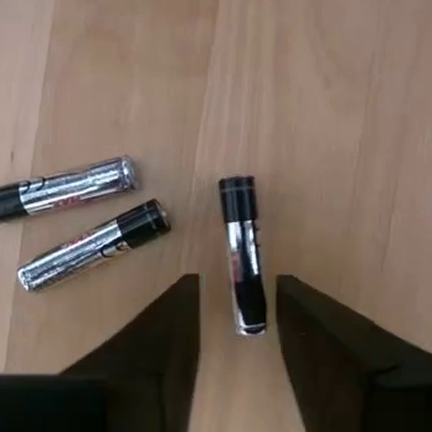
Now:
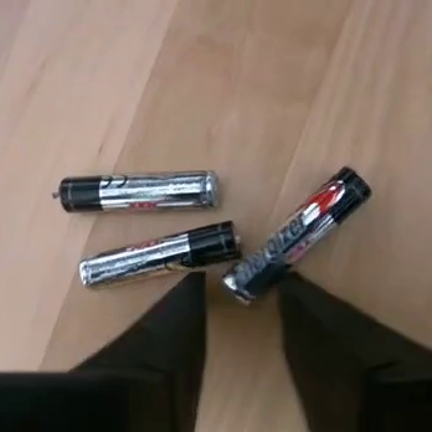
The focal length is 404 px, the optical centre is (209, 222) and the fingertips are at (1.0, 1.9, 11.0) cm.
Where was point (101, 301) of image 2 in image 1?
[47, 301]
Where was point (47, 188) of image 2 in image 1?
out of view
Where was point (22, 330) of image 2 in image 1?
out of view
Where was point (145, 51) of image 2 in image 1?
[34, 52]
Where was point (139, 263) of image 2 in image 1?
[76, 258]
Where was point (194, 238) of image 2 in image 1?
[123, 223]
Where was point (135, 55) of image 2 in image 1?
[25, 61]
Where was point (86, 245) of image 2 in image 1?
[20, 251]
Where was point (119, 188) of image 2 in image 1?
[39, 190]
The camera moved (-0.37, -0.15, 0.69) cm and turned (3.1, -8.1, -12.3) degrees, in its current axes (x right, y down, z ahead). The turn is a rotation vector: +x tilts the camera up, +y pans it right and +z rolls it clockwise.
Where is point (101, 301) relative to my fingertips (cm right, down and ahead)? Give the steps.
Same point in image 1: (47, 301)
Lens distortion: small
With the camera's turn undone = (47, 301) rotated by (-3.1, 8.1, 12.3) degrees = (94, 290)
Parallax in y = 290 - 301 = -11 px
Pixels from centre = 290 - 222 = 68 px
Depth = (focal length · move down - pixels from centre · move ahead) / parallax = (404 · (-0.15) - 68 · 0.69) / (-11) = (-60.6 - 46.92) / (-11) = -107.52 / (-11) = 9.8 cm
Right of the camera = (x - centre x) · depth / focal length = (101 - 209) · 9.8 / 404 = -2.6 cm
Down from the camera = (y - centre y) · depth / focal length = (301 - 222) · 9.8 / 404 = 1.9 cm
From the fingertips = (right, down, depth) - fingertips = (-2.6, 1.9, 9.8) - (1.0, 1.9, 11.0) = (-3.6, 0.0, -1.2) cm
Between the fingers? maybe
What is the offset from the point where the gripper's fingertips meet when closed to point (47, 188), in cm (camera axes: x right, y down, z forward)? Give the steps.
Same point in image 1: out of view, so can't triangulate
Estimated depth ≈ 10.9 cm
Right of the camera = (x - centre x) · depth / focal length = (47 - 209) · 10.9 / 404 = -4.4 cm
Down from the camera = (y - centre y) · depth / focal length = (188 - 222) · 10.9 / 404 = -0.9 cm
From the fingertips = (right, down, depth) - fingertips = (-4.4, -0.9, 10.9) - (1.0, 1.9, 11.0) = (-5.4, -2.8, -0.1) cm
Between the fingers? no
